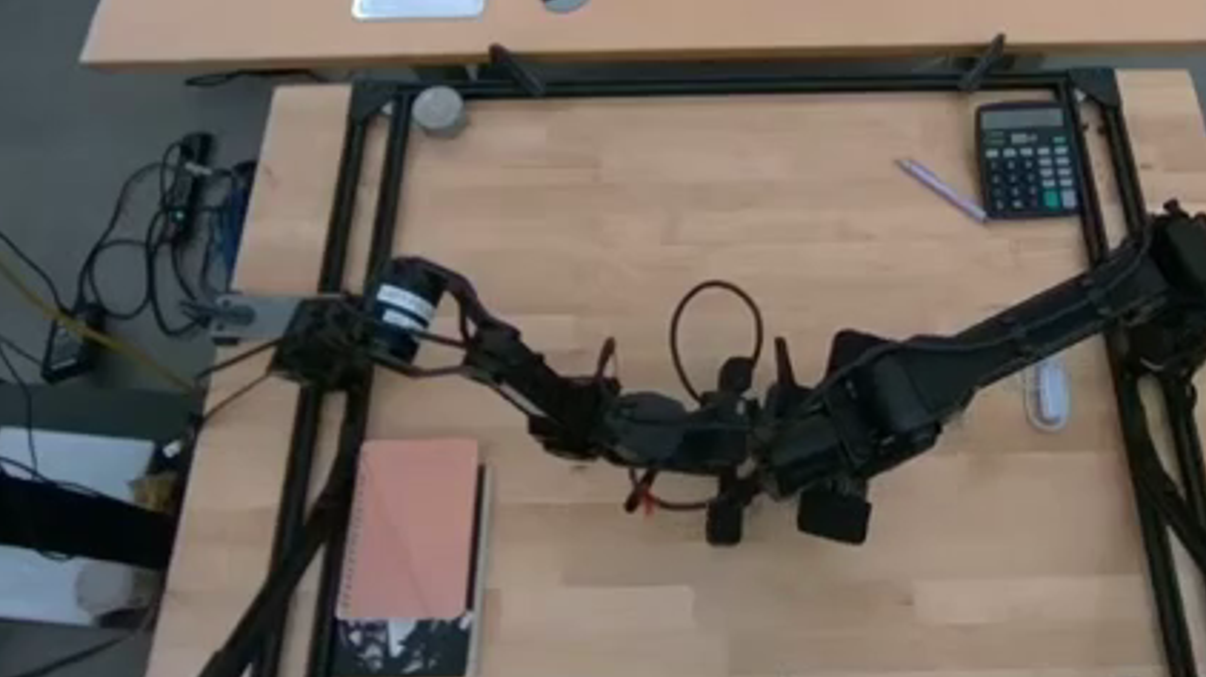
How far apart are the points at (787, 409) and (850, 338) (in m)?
0.10
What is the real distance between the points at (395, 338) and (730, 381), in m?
0.36
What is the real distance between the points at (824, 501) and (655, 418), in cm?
16.8
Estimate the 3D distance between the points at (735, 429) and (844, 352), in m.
0.13
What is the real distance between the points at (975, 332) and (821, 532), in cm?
24.8
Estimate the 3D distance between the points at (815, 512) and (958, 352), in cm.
22.5
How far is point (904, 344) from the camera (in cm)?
66.3
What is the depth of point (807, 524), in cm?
78.7
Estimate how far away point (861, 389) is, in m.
0.67
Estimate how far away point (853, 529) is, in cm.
78.7
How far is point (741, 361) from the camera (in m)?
0.95
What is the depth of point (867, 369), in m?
0.66
